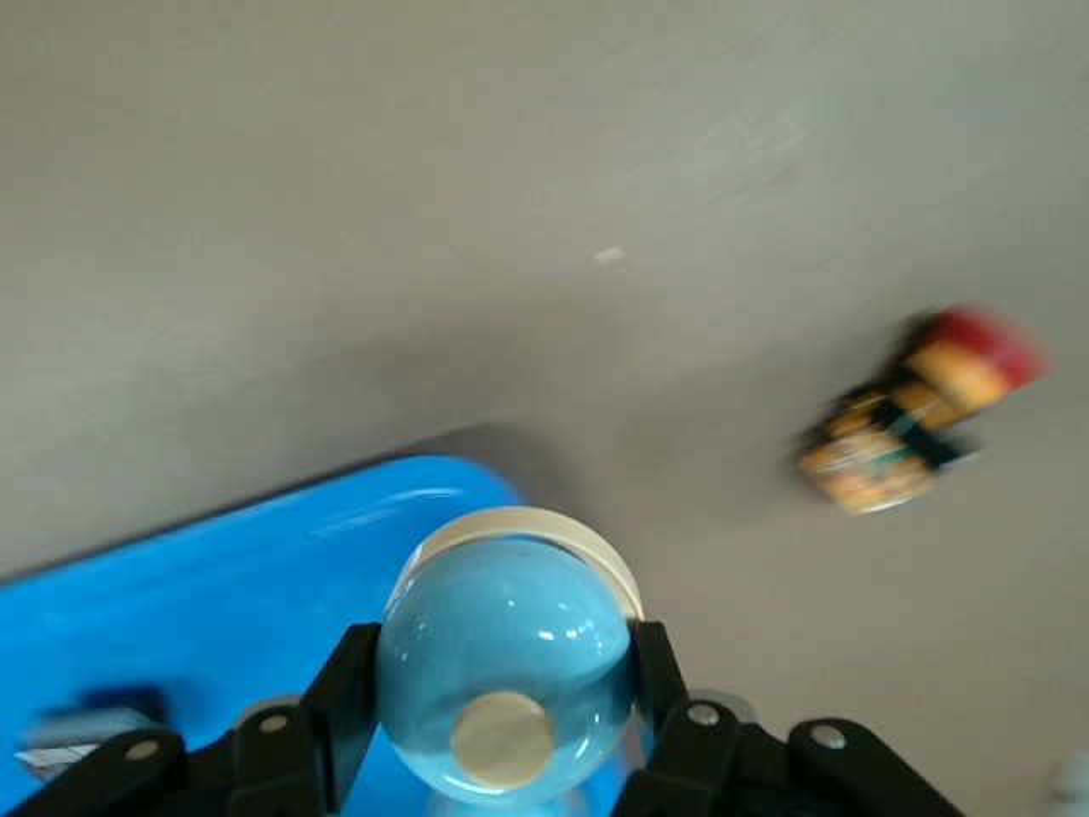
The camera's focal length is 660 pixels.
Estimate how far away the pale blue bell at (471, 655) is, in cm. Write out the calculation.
Physical size ≈ 5.4 cm
Edge pixels: (377, 652), (632, 661)
Size in the image = √((632 − 377)² + (661 − 652)²) = 255 px
Distance from the camera = focal length × physical size / size in the image = 660 × 5.4 / 255 = 14.0 cm
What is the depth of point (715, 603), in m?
0.277
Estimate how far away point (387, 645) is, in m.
0.139
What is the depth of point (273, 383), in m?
0.262
